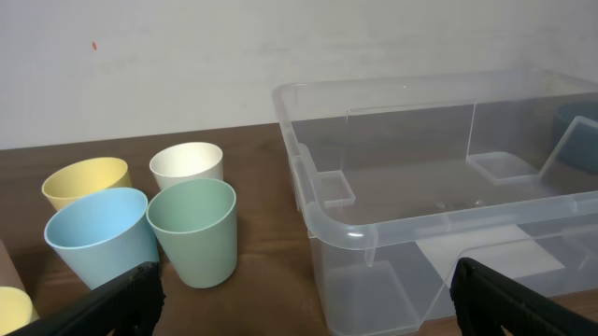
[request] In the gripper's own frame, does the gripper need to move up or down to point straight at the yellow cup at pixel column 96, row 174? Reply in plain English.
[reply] Move down.
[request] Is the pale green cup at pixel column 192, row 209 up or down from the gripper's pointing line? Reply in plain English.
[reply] Go down.
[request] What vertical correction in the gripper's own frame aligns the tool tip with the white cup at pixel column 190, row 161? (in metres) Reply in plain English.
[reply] The TCP, moving up or down in the gripper frame to center on the white cup at pixel column 190, row 161, needs to go 0.081 m down.
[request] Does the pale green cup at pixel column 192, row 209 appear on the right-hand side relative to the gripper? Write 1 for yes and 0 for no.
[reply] 0
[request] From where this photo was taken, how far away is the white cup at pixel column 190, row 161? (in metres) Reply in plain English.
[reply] Depth: 0.365 m.
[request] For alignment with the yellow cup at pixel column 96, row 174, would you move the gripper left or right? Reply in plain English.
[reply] Easy: left.
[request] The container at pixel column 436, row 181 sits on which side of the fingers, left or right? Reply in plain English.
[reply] For the container at pixel column 436, row 181, it's right.
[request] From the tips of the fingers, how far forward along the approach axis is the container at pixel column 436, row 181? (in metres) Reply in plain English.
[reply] Looks like 0.302 m.
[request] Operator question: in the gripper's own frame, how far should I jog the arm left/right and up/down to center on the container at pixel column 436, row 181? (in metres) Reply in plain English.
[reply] It's 0.190 m right and 0.130 m down in the gripper's frame.
